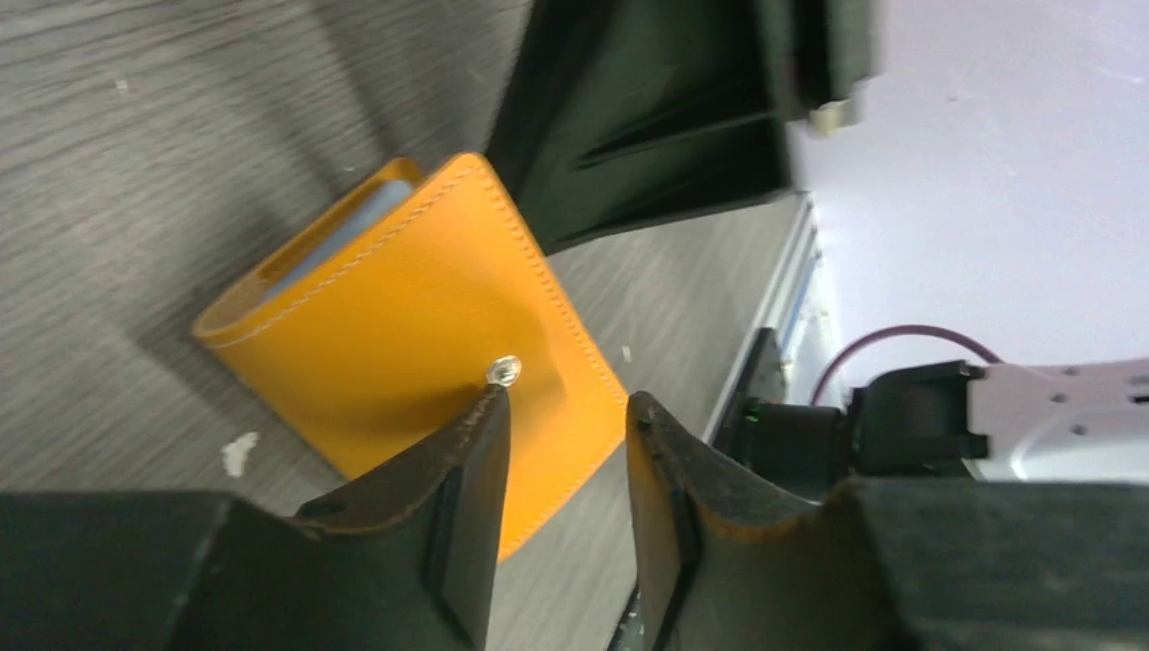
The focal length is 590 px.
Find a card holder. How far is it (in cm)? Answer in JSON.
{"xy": [365, 346], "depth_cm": 12.7}
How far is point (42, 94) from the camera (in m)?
0.108
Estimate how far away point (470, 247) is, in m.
0.130
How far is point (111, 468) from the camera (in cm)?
11.6
